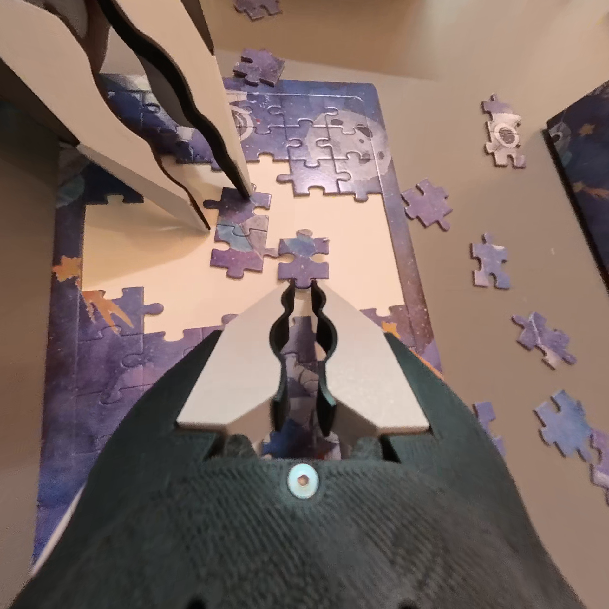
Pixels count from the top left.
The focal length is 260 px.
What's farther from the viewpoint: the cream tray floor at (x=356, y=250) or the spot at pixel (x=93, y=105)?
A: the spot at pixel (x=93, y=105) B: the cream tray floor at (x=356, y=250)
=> B
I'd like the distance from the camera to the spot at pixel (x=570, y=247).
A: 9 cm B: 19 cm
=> B
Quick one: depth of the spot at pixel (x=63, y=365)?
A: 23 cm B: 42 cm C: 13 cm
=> C
